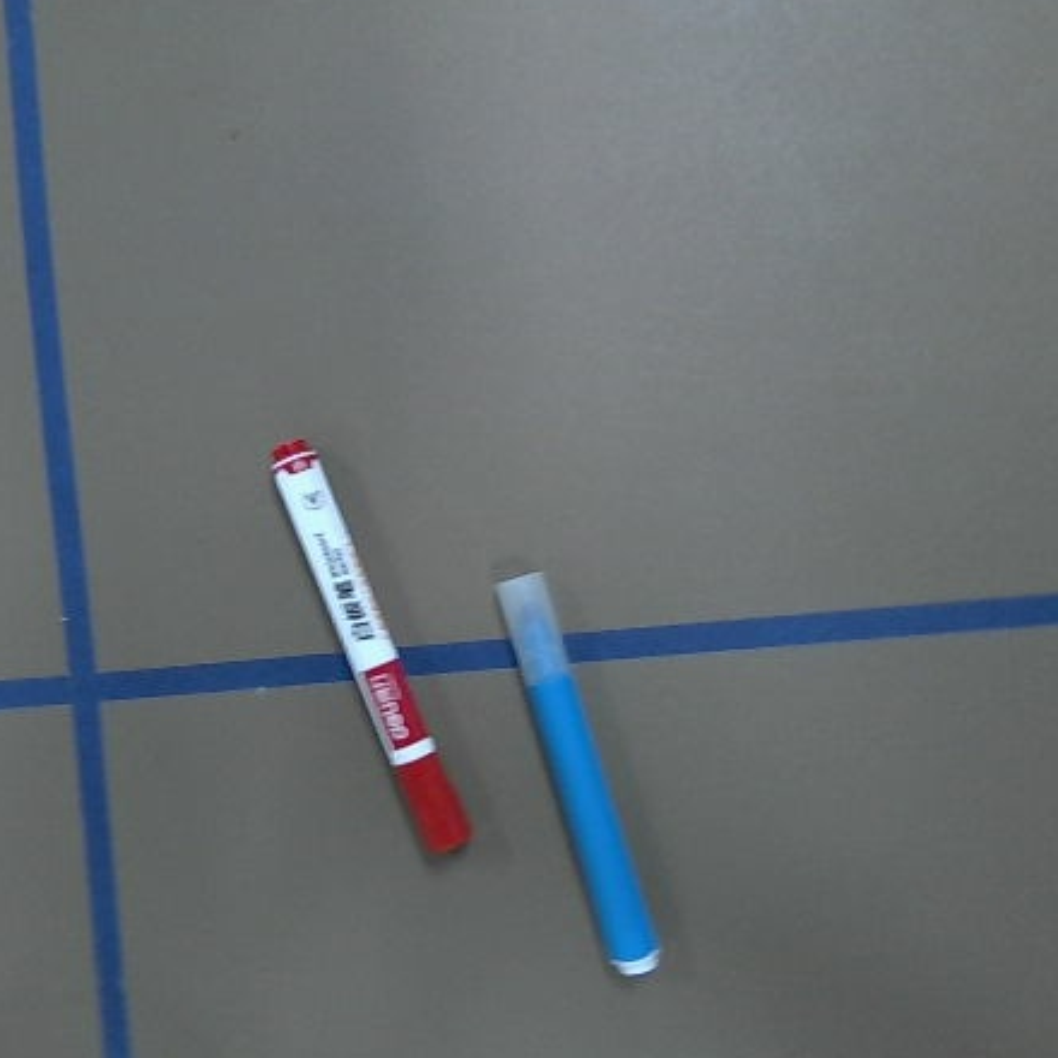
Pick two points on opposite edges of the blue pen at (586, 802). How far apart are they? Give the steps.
Actual size ≈ 13.1 cm
Edges: (515, 578), (640, 972)
Size in the image = √((640 − 515)² + (972 − 578)²) = 413 px
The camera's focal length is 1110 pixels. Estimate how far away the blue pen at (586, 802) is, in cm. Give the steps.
Distance = focal length × actual size / size in the image = 1110 × 13.1 / 413 = 35.2 cm
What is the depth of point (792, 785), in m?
0.361
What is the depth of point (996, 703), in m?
0.355
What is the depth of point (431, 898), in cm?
37.5
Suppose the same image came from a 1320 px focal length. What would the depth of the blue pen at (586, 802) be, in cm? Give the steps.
Distance = focal length × actual size / size in the image = 1320 × 13.1 / 413 = 41.9 cm
